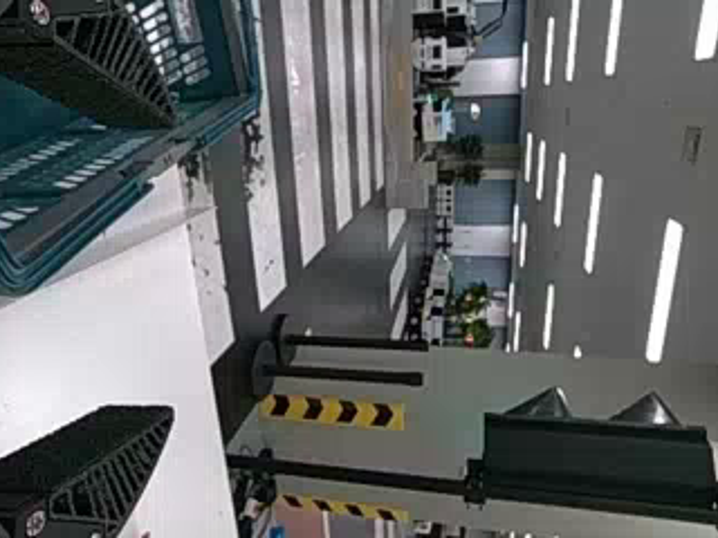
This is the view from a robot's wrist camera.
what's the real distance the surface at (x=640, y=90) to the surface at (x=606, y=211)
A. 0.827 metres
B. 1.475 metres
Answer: B.
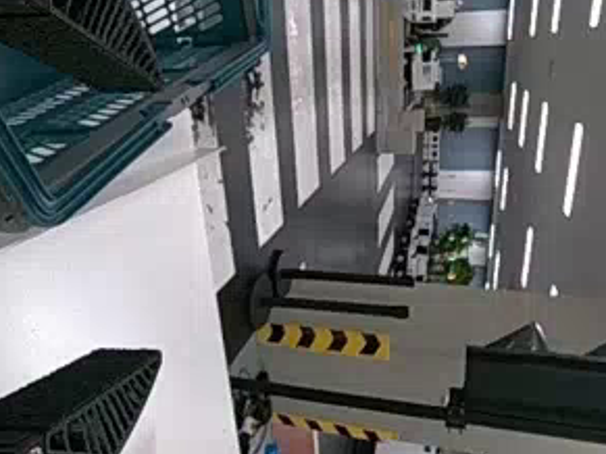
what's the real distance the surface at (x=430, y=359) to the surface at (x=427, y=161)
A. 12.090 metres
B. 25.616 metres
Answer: A.
